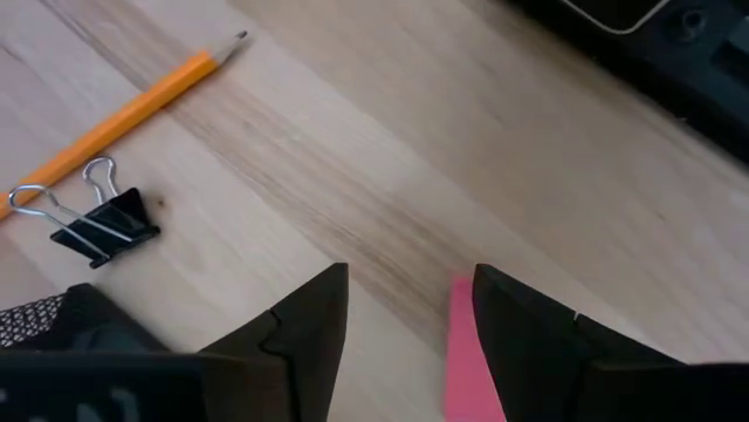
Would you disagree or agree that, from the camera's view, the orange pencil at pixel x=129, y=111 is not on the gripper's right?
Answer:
agree
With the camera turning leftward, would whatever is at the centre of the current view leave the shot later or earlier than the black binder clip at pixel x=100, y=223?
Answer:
earlier
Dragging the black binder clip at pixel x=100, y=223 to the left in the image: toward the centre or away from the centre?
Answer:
away from the centre
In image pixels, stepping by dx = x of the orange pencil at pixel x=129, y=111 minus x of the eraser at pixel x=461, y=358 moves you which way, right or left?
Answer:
left
